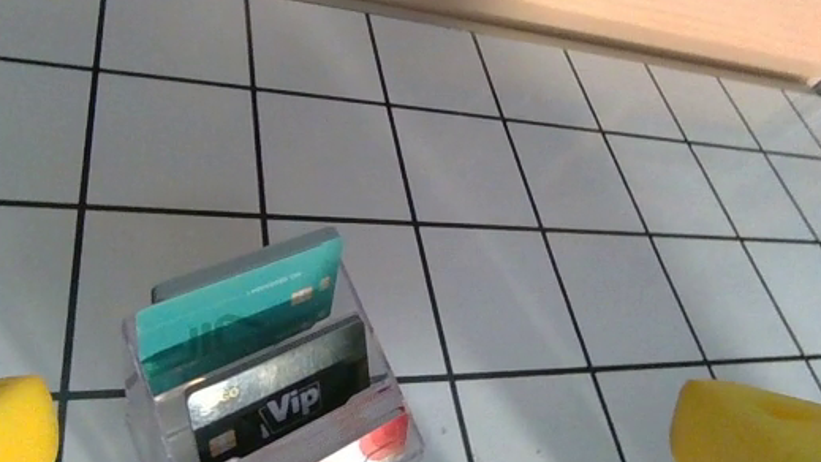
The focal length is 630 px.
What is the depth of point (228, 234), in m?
0.354
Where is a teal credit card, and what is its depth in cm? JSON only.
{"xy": [217, 314], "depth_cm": 25.9}
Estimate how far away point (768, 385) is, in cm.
42.9
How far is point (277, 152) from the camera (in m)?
0.399
